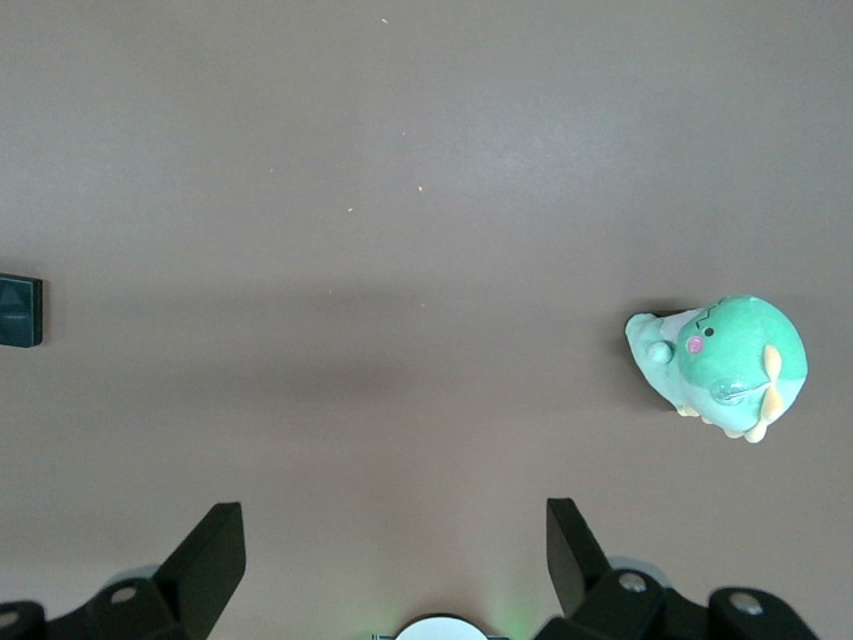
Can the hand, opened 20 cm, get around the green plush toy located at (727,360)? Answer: yes
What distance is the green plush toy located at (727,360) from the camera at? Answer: approximately 446 mm
